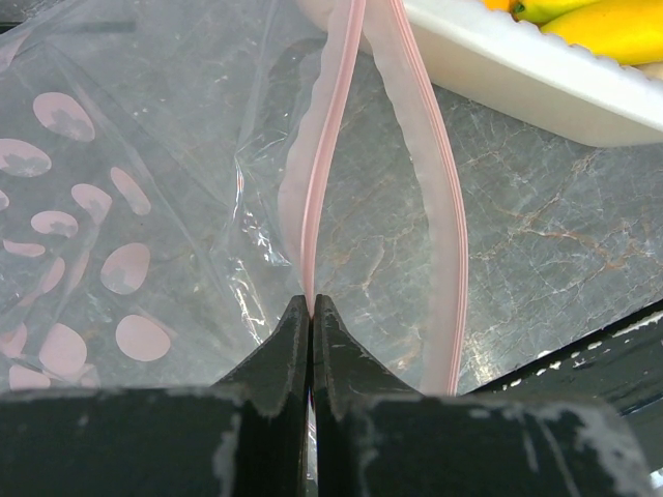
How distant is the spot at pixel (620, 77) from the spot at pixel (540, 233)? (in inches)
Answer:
roughly 7.0 inches
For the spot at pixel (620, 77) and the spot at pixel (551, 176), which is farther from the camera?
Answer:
the spot at pixel (551, 176)
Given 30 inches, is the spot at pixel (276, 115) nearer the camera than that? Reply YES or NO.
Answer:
YES
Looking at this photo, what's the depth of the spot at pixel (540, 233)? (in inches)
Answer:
roughly 13.2 inches
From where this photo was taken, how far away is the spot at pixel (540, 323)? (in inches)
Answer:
roughly 13.4 inches
